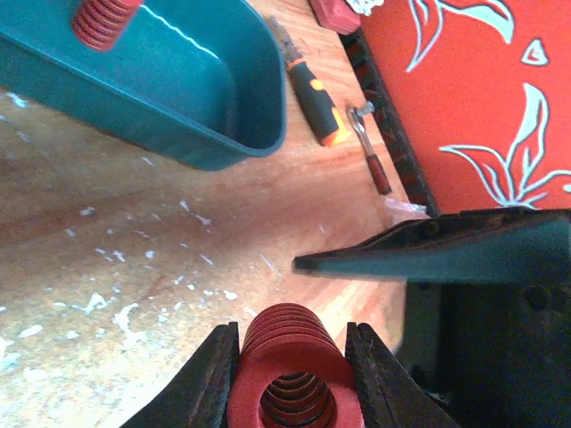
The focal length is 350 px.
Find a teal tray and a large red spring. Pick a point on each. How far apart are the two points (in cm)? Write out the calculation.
Teal tray: pixel (189, 88), depth ≈ 31.8 cm
Large red spring: pixel (310, 365), depth ≈ 8.3 cm
Difference across the image ≈ 18.3 cm
Depth difference = 31.8 − 8.3 = 23.5 cm
Total distance = √(difference across the image² + depth difference²) = √(18.3² + 23.5²) = 29.8 cm
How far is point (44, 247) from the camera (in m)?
0.201
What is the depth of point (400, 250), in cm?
10.3
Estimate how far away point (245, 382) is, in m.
0.082
